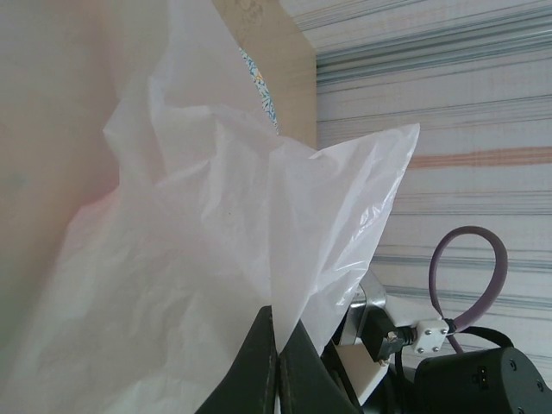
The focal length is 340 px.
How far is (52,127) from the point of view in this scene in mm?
243

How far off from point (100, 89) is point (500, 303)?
79.8 centimetres

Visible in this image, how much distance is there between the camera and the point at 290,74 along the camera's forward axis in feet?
2.135

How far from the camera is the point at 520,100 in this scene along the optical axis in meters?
0.672

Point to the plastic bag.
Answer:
[199, 260]

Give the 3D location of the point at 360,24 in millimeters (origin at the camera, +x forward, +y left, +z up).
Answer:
(681, -181, 368)

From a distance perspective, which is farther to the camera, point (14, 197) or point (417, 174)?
point (417, 174)

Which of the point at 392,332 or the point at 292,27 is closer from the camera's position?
the point at 392,332

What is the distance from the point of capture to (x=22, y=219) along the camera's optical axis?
8.84 inches

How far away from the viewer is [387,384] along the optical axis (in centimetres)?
23.0

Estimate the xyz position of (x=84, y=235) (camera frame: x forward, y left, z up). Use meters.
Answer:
(0.253, 0.142, -0.024)

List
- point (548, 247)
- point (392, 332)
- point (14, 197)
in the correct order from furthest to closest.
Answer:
1. point (548, 247)
2. point (14, 197)
3. point (392, 332)

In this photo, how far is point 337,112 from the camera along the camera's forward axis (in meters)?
0.838

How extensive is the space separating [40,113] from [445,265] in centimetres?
76.4

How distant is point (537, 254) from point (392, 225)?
0.280m

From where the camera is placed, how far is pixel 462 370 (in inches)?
7.97

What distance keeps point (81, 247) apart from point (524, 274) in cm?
78.3

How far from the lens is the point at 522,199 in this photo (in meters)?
0.672
